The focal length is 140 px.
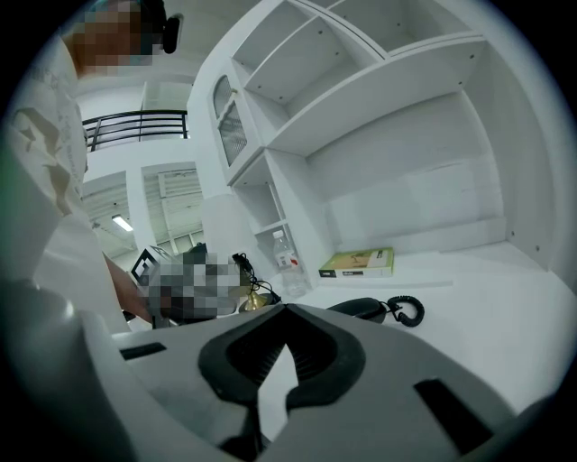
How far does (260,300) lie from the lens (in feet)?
1.318

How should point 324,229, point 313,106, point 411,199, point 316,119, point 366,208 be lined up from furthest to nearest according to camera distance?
point 324,229
point 366,208
point 411,199
point 316,119
point 313,106

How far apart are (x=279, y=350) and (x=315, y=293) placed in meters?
0.342

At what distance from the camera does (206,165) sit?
1345 millimetres

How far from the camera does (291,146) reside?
433mm

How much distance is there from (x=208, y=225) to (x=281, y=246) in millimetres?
223

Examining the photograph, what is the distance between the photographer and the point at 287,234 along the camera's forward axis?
0.442 meters

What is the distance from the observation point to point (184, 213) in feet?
10.925

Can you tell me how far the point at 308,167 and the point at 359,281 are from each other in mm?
483

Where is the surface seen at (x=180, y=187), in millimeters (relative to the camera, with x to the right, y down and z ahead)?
(-2236, -920, 2299)

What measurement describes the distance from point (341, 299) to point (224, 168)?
68.8 cm

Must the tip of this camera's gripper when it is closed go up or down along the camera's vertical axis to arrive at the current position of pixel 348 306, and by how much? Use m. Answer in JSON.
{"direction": "down", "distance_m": 0.082}

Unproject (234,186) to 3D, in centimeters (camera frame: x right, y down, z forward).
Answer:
(-24.6, -20.6, 57.4)

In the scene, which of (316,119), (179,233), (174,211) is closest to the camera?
(316,119)

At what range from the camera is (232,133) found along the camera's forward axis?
47.6 centimetres

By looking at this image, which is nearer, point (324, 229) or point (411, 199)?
point (411, 199)

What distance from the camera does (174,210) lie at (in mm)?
2984

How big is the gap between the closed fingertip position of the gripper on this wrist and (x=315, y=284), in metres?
0.381

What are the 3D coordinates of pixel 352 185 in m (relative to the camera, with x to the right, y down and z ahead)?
(0.241, -0.176, 0.475)

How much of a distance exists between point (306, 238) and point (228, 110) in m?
0.635

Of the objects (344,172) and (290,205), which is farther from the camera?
(344,172)

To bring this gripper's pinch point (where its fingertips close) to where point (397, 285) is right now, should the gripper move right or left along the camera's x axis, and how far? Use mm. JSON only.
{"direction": "right", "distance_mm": 281}

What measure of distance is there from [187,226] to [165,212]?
95.0 centimetres

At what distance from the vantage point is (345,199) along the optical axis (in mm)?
511

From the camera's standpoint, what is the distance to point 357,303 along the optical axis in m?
0.218

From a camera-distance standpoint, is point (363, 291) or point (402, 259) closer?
point (363, 291)

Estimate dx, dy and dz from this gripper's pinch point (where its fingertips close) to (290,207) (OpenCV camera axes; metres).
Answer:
(0.011, -0.132, 0.324)
